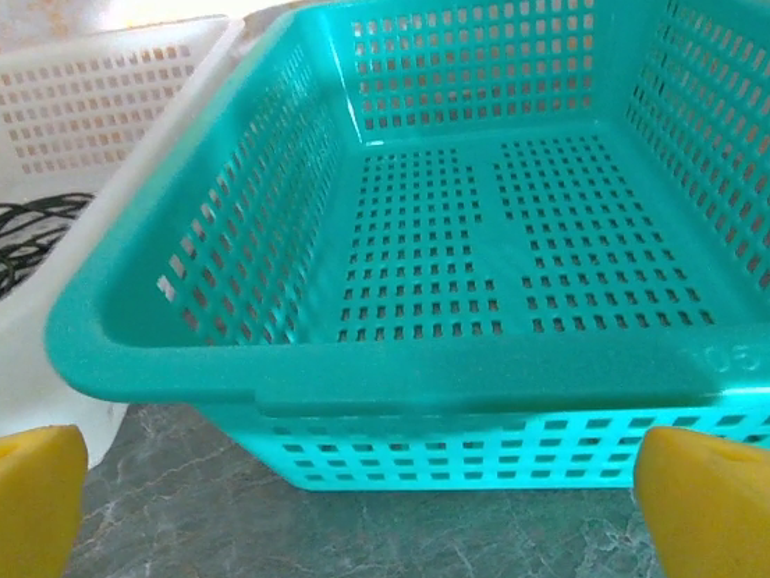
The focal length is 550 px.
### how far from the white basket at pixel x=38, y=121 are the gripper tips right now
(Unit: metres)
0.448 metres.

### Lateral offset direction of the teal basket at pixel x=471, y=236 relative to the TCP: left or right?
Right.

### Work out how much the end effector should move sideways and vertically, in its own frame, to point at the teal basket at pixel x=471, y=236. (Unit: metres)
Right 0.062 metres, then down 0.056 metres.

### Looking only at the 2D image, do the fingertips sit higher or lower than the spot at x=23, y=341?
Lower.

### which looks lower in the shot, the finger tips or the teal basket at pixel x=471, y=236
The finger tips.

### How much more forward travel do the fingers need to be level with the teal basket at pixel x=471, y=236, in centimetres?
21.1 centimetres.

